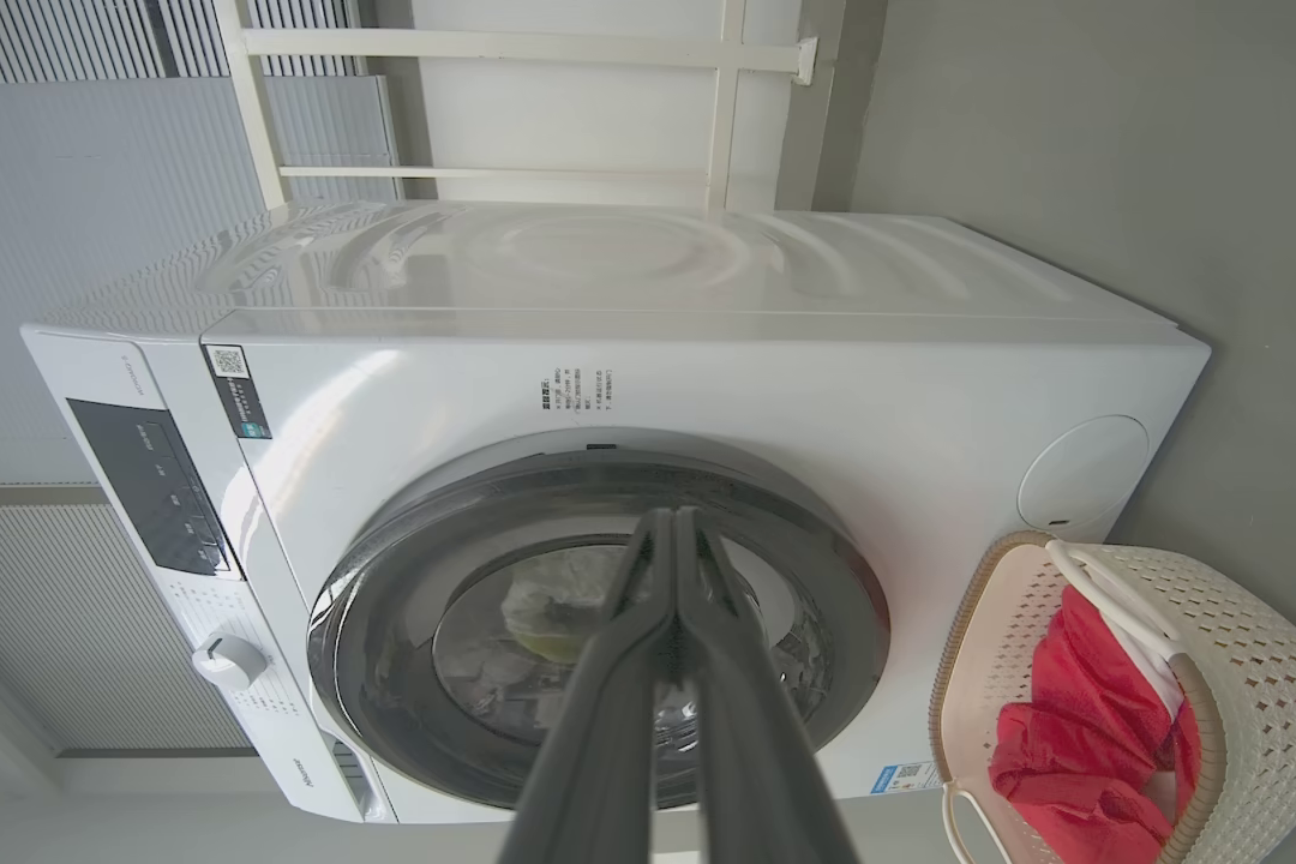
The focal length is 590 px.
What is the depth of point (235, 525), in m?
0.407
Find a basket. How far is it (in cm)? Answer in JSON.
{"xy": [1267, 688], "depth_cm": 30.5}
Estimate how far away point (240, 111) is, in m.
0.859
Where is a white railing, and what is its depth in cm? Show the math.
Position in the image: (724, 55)
Edge pixels: (239, 106), (735, 106)
Size in pixels = 735 − 239 = 496 px
Real size ≈ 72.7 cm
Distance from the camera = focal length × real size / size in pixels = 590 × 72.7 / 496 = 86.5 cm
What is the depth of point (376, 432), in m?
0.370
